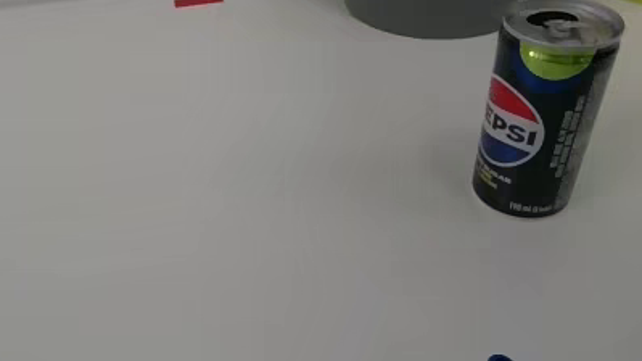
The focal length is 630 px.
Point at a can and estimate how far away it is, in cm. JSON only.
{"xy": [549, 76], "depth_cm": 28.2}
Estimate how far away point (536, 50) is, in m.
0.279
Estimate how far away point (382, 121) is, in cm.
42.0
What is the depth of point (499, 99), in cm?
30.7
